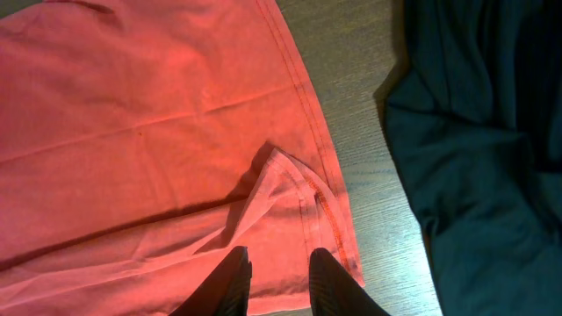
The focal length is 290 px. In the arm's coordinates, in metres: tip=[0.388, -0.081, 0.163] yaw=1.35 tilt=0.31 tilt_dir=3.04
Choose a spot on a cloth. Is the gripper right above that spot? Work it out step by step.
Cloth: pixel (156, 91)
Going straight down, the gripper lands at: (286, 173)
Offset right in the picture ≈ -0.119 m
Offset up in the picture ≈ 0.075 m
Picture right, in the arm's axes = (cos(yaw), sin(yaw)) = (cos(1.35), sin(1.35)) = (0.219, 0.976)
Picture up, in the arm's axes = (-sin(yaw), cos(yaw)) = (-0.976, 0.219)
Move = offset right × picture right + offset up × picture up = -0.119 × (0.219, 0.976) + 0.075 × (-0.976, 0.219) = (-0.099, -0.100) m
New position = tip + move = (0.388, -0.081) + (-0.099, -0.100) = (0.289, -0.181) m
Distance to move = √((-0.099)² + (-0.100)²) = 0.141 m
Lined up (within 0.02 m)? 0.141 ≥ 0.02, so no
